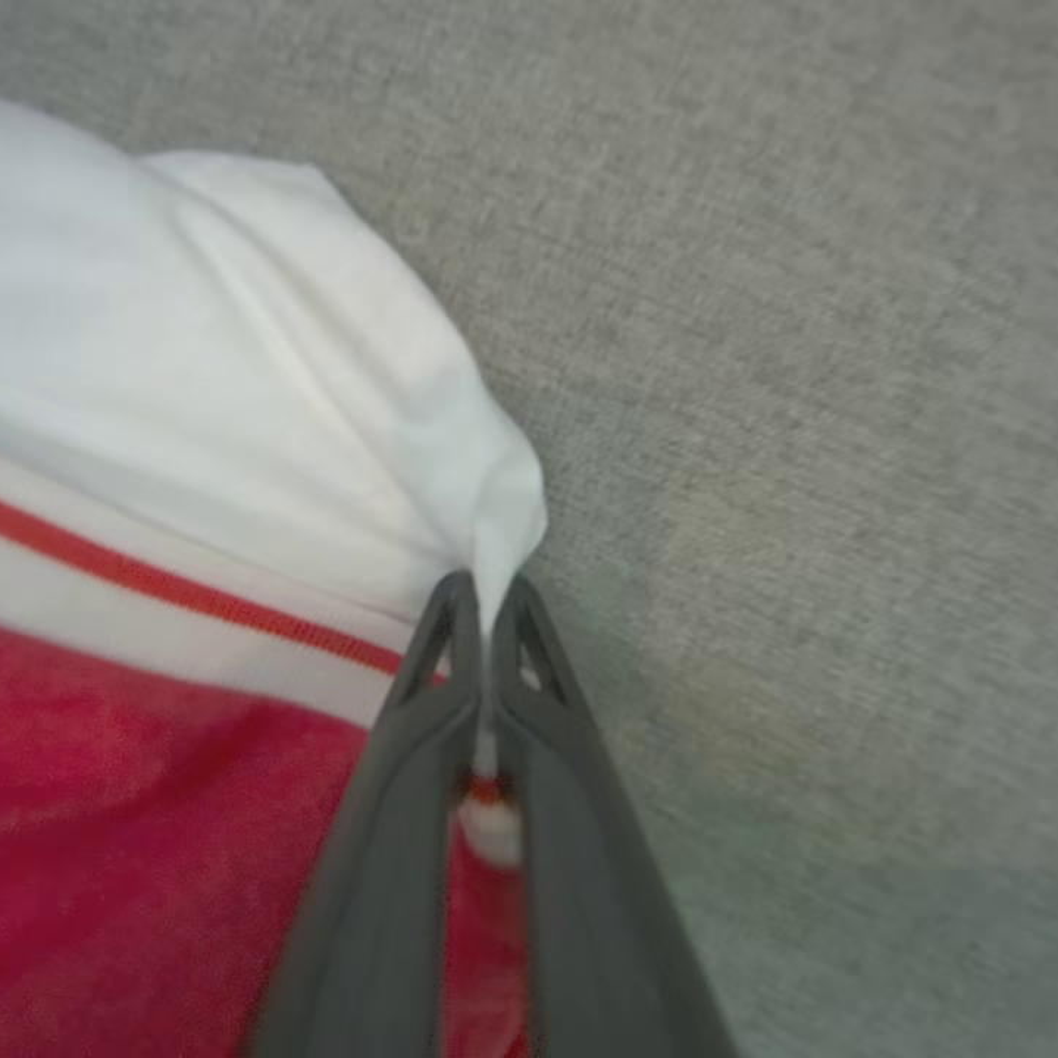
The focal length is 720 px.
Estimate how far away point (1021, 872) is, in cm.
9.9
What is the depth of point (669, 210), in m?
0.101
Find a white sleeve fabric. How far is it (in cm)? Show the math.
Position in the image: (134, 382)
Endpoints: (77, 489), (224, 154)
Apparent size = √((224 - 77)² + (489 - 154)²) = 366 px
Actual size ≈ 5.4 cm
Depth = focal length × actual size / apparent size = 720 × 5.4 / 366 = 10.6 cm
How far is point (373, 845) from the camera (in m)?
0.061
